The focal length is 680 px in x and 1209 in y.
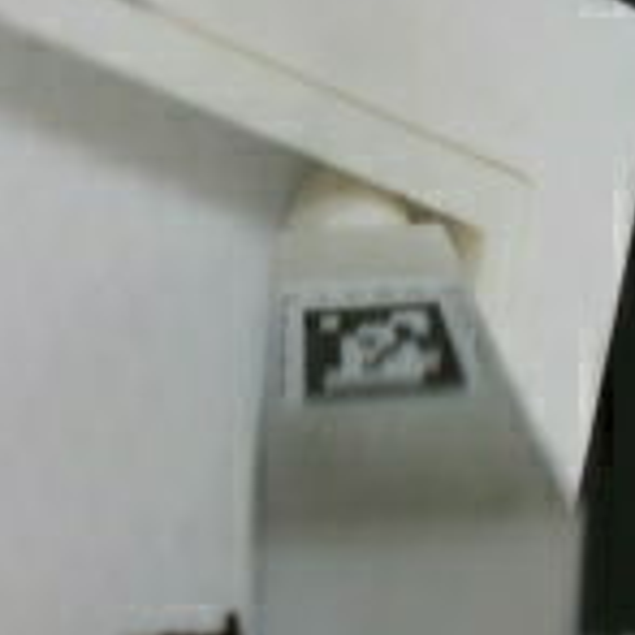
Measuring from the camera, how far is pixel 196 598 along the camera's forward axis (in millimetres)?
162

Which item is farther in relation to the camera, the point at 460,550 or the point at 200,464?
the point at 200,464

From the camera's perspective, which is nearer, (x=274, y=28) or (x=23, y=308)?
(x=274, y=28)

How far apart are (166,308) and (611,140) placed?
0.303ft

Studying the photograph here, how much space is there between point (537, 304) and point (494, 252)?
10mm

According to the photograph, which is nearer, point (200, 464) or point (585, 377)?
point (585, 377)

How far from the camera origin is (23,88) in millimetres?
141

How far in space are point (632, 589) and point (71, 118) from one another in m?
0.146

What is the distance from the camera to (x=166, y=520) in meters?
0.159

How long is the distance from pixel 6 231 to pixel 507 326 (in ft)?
0.338

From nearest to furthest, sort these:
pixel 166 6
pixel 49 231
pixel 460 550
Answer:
pixel 460 550 < pixel 166 6 < pixel 49 231

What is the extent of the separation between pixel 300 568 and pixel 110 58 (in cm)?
7.5

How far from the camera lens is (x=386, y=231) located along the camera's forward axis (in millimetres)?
124

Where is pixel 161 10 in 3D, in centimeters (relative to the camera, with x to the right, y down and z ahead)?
(-2.6, -2.9, 11.5)

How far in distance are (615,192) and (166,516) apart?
0.104 metres

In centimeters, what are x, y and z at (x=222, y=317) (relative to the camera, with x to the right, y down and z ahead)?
(-2.1, 0.0, 15.1)

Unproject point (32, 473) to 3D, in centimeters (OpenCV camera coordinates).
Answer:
(-6.3, 2.0, 15.5)

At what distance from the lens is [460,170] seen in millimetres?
122

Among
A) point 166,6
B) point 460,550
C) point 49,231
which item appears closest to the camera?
point 460,550

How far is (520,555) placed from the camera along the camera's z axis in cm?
6.1

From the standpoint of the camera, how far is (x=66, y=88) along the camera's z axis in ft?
0.465

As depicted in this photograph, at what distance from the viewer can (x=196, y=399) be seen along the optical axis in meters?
0.154

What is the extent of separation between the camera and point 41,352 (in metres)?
0.151
